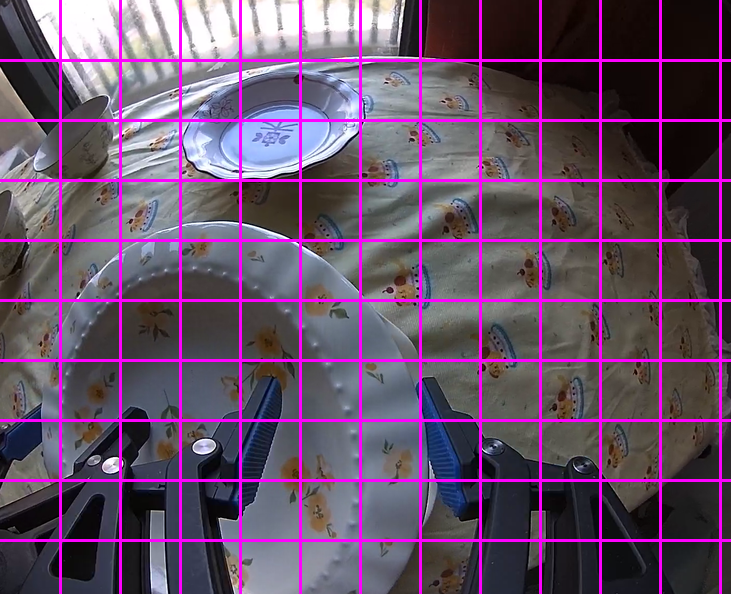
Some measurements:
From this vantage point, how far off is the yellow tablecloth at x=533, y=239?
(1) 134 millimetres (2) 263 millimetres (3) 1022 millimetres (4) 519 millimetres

(2)

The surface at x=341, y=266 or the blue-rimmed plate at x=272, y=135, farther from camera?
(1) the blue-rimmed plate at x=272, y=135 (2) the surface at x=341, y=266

(1)

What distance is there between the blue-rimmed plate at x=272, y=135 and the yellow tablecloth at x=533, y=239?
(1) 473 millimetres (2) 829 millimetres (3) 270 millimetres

(3)

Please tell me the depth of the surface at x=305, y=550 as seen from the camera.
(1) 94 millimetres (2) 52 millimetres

(1)

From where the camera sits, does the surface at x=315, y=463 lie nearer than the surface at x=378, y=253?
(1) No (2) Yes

(2)

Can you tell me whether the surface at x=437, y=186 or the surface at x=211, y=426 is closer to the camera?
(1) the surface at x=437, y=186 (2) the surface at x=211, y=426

(2)

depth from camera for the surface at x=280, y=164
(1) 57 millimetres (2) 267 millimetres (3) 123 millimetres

(2)

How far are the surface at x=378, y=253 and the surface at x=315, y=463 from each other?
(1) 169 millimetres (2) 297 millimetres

(1)

